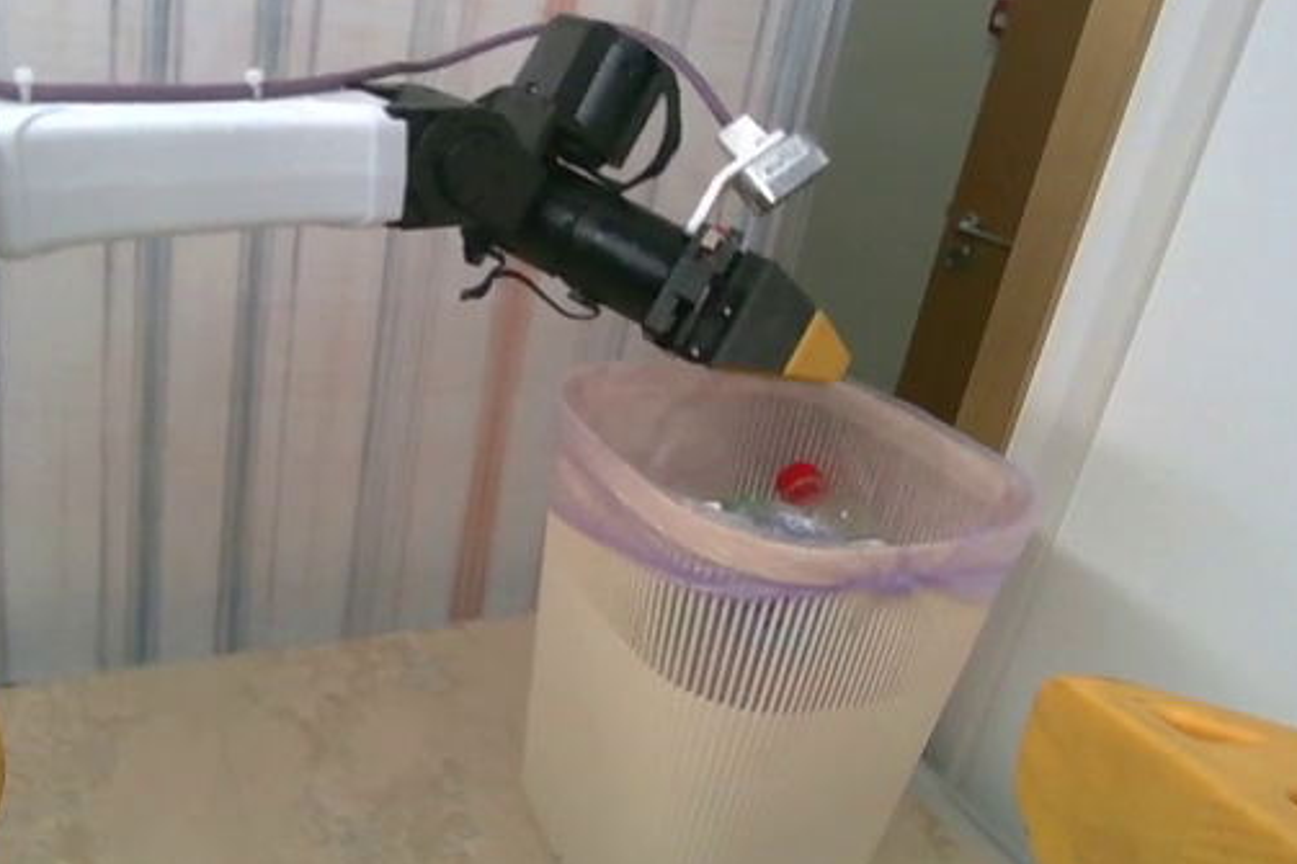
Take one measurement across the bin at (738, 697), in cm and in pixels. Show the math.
Physical size ≈ 24.9 cm
Edges: (535, 646), (948, 694)
Size in the image = sqrt((948 - 535)^2 + (694 - 646)^2) = 416 px
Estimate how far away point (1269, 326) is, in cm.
64.4
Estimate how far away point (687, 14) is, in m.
0.85
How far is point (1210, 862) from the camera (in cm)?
7.0
